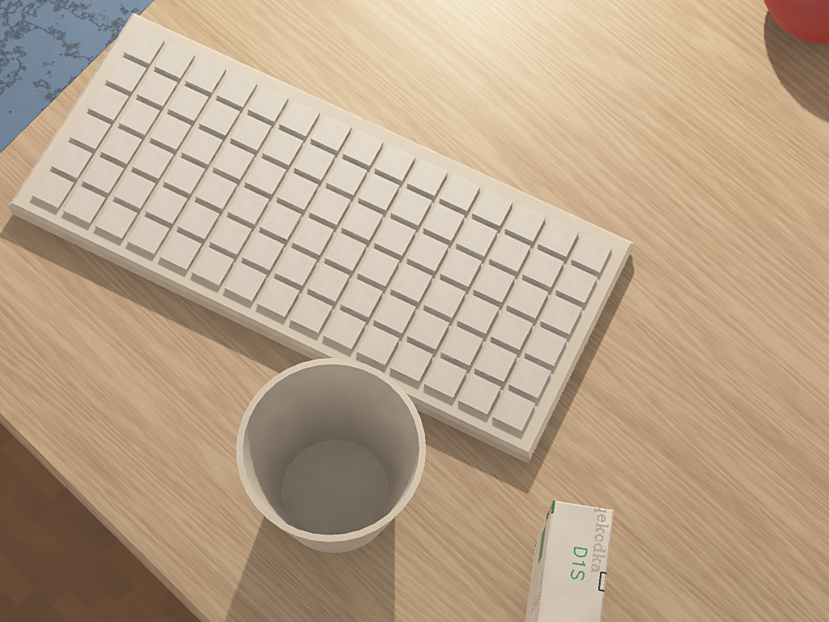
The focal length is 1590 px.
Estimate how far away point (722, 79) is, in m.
0.881
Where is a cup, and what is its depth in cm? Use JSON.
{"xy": [331, 452], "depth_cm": 79.7}
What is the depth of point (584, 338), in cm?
81.2
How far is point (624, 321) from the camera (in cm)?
83.0
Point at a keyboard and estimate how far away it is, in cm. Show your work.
Position in the image: (326, 232)
Edge pixels: (72, 107), (581, 353)
Apparent size = √((581 - 72)² + (353 - 107)²) = 565 px
Actual size ≈ 30.0 cm
Depth = focal length · actual size / apparent size = 1590 · 30.0 / 565 = 84.4 cm
